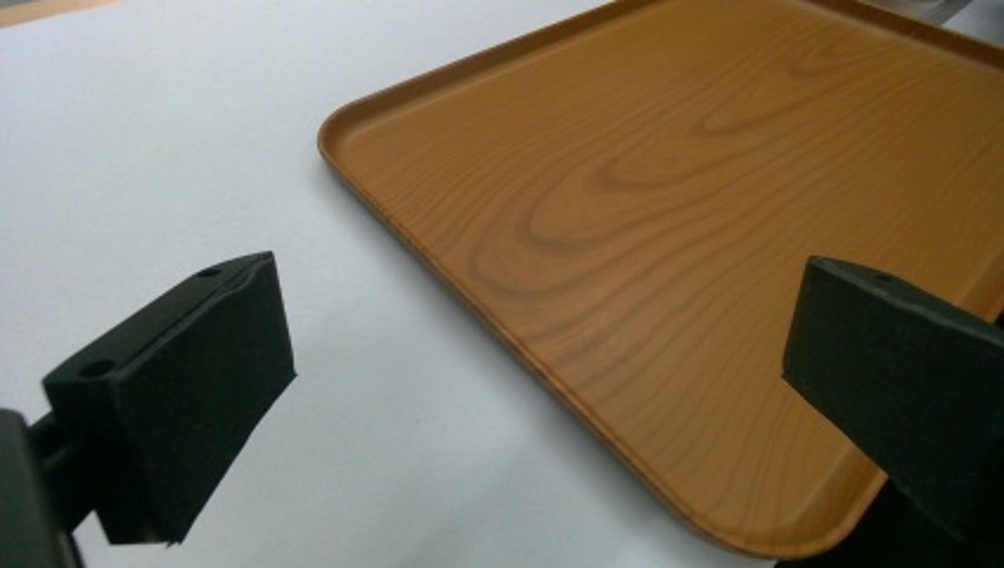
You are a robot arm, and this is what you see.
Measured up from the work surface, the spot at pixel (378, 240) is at 0.0 centimeters.
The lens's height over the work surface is 16.1 centimeters.
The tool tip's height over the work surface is 7.4 centimeters.
